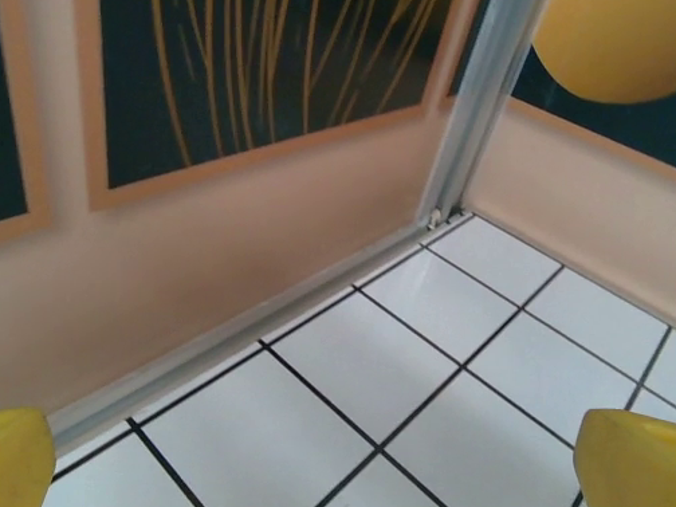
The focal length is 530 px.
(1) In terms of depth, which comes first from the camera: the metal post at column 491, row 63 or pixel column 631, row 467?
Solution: pixel column 631, row 467
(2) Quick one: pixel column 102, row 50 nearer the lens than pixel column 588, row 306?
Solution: yep
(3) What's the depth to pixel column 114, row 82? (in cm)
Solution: 24.8
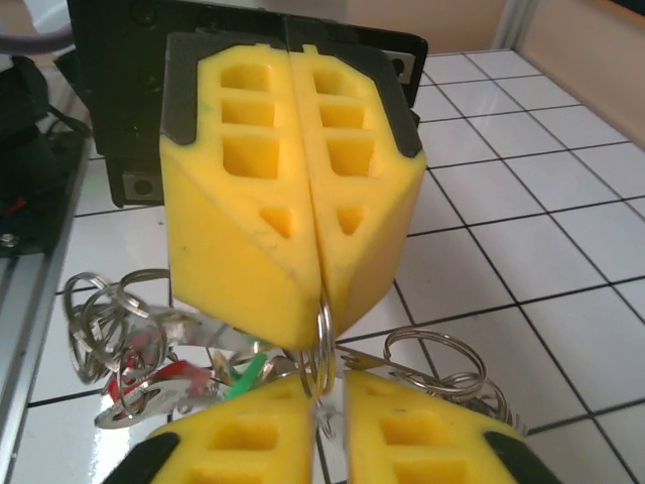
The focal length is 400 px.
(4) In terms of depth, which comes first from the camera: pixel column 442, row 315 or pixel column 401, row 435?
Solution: pixel column 401, row 435
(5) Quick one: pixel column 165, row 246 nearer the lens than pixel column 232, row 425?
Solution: nope
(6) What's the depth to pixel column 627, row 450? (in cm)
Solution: 27.6
